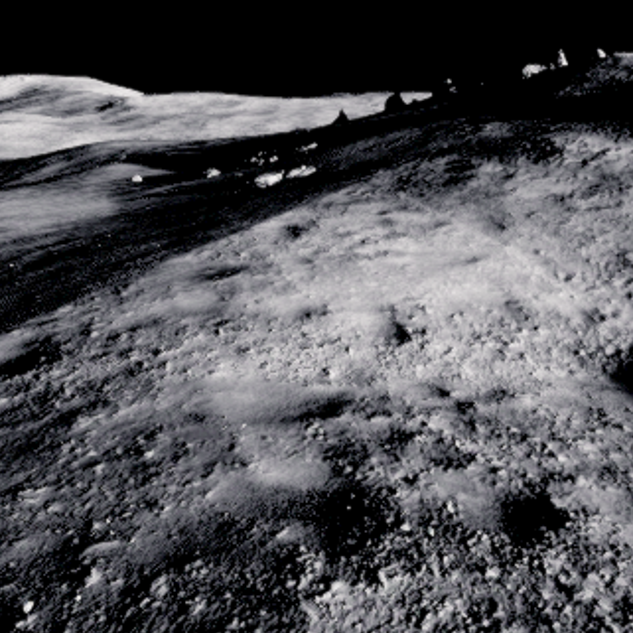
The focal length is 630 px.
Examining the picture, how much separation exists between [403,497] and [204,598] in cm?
149

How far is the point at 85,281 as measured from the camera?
357 inches

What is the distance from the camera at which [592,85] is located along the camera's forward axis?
93.0 ft

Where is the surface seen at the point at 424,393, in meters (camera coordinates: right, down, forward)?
(1.01, 0.71, 6.18)

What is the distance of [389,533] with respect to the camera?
11.8ft

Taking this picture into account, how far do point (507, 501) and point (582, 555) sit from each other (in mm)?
582

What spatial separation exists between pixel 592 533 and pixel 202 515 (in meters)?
2.27

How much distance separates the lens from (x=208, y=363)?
616 cm

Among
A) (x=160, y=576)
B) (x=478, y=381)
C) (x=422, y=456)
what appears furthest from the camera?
(x=478, y=381)

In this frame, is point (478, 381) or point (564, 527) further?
point (478, 381)

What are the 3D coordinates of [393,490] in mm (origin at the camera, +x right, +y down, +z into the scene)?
(468, 1083, 4121)

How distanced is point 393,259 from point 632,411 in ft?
15.1

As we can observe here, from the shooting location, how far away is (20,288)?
9325 millimetres

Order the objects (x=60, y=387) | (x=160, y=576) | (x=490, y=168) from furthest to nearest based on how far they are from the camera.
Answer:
(x=490, y=168), (x=60, y=387), (x=160, y=576)

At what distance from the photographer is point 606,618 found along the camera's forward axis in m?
3.13

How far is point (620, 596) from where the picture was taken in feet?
10.9

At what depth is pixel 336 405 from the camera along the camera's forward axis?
5.55 metres

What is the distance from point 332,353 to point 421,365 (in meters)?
0.97

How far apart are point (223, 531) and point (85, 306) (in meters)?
4.98

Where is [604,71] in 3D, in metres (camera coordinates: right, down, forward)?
(13.58, -11.71, 30.46)

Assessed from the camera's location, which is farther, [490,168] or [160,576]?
[490,168]

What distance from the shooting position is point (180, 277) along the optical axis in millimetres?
8746

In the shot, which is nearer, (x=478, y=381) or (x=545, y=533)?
(x=545, y=533)
